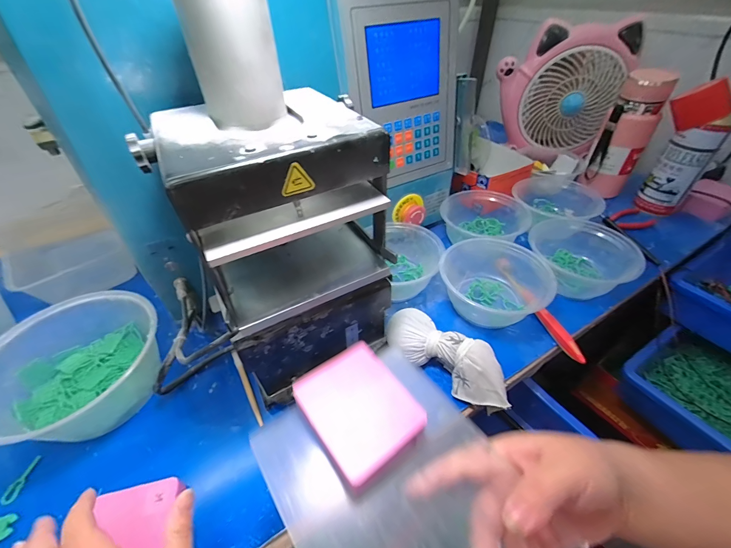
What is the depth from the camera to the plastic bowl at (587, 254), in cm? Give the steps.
Edge pixels: (531, 249), (640, 250)
Actual size parallel to the image plane: about 15.6 cm
Size in the image = sqrt((640 - 531)^2 + (250 - 249)^2) = 109 px
Focal length: about 310 px
Distance from the camera = focal length * actual size / size in the image = 310 * 15.6 / 109 = 44.4 cm
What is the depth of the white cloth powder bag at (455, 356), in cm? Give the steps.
Edge pixels: (393, 314), (511, 406)
Actual size parallel to the image plane: about 16.9 cm
Size in the image = sqrt((511 - 393)^2 + (406 - 314)^2) = 150 px
Distance from the camera = focal length * actual size / size in the image = 310 * 16.9 / 150 = 34.9 cm
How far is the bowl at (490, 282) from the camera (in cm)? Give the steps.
Edge pixels: (442, 280), (556, 280)
Actual size parallel to the image plane: about 15.2 cm
Size in the image = 556 - 442 = 114 px
Distance from the camera = focal length * actual size / size in the image = 310 * 15.2 / 114 = 41.3 cm
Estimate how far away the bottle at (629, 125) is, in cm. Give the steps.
Edge pixels: (658, 68), (599, 195)
Actual size parallel to the image plane: about 25.4 cm
Size in the image = sqrt((658 - 599)^2 + (195 - 68)^2) = 140 px
Distance from the camera = focal length * actual size / size in the image = 310 * 25.4 / 140 = 56.2 cm
